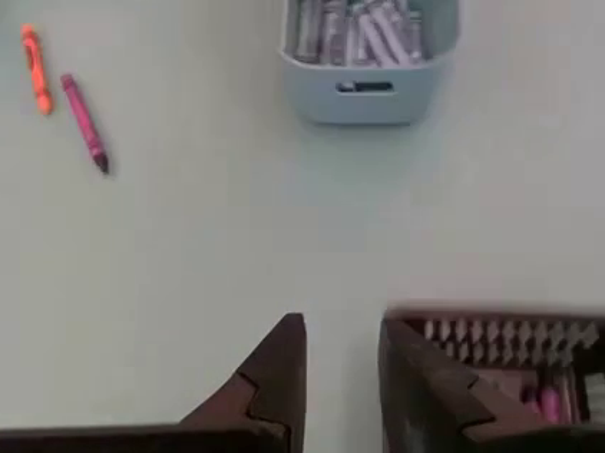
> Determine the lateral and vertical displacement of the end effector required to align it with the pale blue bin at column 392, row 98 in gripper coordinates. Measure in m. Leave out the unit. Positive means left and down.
(-0.04, -0.05)
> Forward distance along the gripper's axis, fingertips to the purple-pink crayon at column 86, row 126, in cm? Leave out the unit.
22
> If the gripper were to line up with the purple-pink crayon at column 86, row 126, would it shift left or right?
left
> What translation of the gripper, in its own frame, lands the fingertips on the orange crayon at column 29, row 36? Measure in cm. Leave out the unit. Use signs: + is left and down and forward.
(+22, -9, +29)
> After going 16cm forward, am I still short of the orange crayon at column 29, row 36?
yep
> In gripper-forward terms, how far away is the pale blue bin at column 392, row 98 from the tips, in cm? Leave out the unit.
18
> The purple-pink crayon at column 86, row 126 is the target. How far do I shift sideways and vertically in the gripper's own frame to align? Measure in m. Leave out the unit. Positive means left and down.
(+0.15, -0.03)
